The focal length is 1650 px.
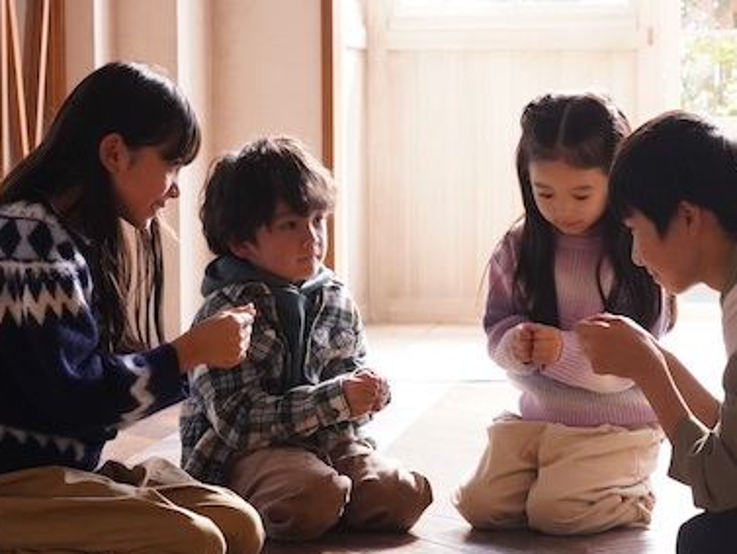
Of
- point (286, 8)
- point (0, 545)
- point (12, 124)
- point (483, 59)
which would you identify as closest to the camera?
point (0, 545)

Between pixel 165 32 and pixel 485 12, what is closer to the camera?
pixel 165 32

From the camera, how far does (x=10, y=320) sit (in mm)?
2046

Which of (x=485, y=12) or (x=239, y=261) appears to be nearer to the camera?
(x=239, y=261)

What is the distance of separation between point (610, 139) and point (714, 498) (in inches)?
24.8

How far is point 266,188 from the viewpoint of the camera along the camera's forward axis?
2.41 meters

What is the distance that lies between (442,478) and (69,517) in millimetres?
891

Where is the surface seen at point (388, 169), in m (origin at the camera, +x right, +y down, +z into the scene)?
(0.07, -0.36, 5.47)

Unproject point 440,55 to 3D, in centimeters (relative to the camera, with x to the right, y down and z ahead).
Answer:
(24, -73, 542)

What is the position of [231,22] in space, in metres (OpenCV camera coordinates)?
(-0.36, -0.67, 4.36)

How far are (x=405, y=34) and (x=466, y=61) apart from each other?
0.22 meters

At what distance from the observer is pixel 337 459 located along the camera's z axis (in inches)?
97.4

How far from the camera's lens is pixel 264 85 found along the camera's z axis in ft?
14.3

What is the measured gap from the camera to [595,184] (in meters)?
2.39

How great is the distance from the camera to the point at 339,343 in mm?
2496

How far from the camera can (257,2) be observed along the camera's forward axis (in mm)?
4353

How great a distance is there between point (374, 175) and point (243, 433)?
3110 millimetres

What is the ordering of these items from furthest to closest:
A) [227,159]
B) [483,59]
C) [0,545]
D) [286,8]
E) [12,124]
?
[483,59] > [286,8] > [12,124] > [227,159] > [0,545]

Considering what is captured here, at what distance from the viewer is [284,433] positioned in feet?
7.91

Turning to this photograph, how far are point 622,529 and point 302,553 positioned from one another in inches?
19.0

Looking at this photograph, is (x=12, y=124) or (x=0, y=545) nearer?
(x=0, y=545)

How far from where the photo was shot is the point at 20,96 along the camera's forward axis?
3.42 m

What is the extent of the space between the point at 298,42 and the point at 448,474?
71.6 inches
